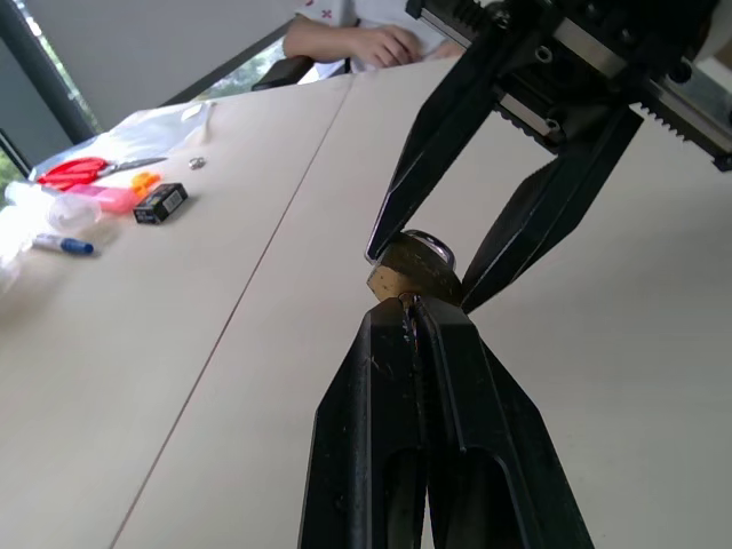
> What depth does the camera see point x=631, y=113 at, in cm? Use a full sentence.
The estimated depth of point x=631, y=113 from the camera is 11.9 centimeters.
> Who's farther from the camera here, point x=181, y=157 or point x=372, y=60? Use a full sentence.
When point x=181, y=157 and point x=372, y=60 are compared by camera distance, the farther is point x=372, y=60.
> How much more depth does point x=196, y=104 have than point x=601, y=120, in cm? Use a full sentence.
Taking point x=601, y=120 as the reference, point x=196, y=104 is farther away by 49.9 centimeters.
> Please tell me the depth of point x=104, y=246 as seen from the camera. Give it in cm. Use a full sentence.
The camera is separated from point x=104, y=246 by 40.2 centimeters.
